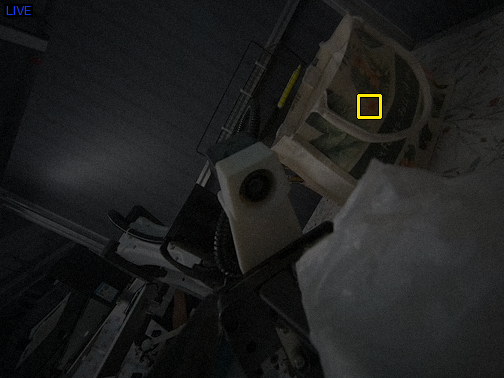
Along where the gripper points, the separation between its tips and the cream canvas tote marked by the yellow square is thirty centimetres.
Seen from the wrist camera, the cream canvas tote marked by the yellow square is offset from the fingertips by fifteen centimetres to the right.
